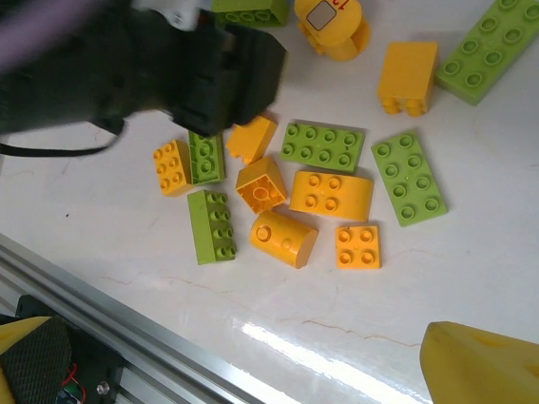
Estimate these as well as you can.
Operator: If the arm on the image's left takes whichever of the two is further left, which does it take, the orange block near <358, 244> or the green lego near <512, 21>?
Robot: the orange block
Operator: In image pixels, stepping by dx = x of the green lego near <512, 21> minus x of the orange block near <358, 244> moves you which way, left or right?
Robot: right
